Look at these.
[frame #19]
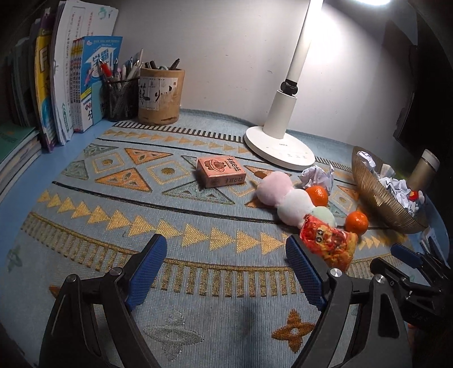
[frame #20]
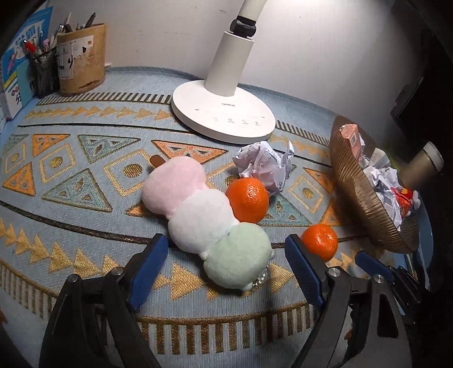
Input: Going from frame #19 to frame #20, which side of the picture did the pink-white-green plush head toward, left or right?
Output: left
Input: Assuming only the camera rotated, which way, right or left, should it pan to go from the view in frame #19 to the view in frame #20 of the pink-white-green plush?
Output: right
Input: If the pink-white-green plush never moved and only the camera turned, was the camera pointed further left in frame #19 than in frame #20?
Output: yes
